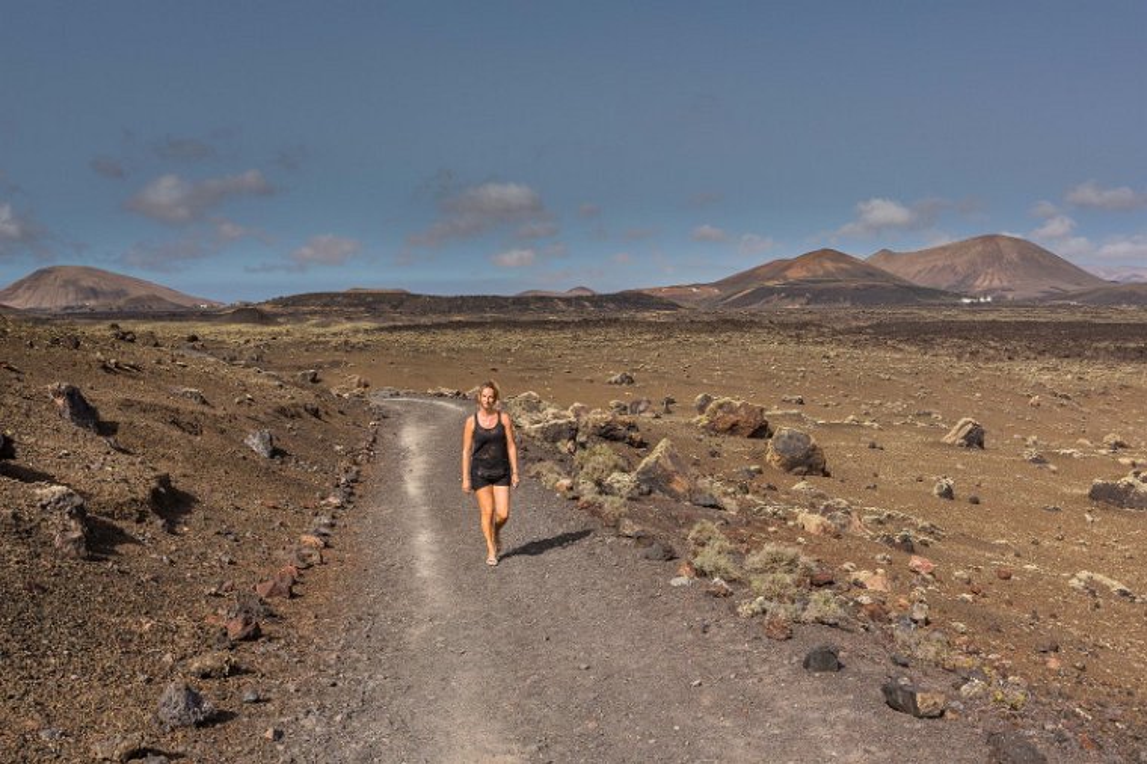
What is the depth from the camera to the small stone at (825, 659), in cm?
739.5
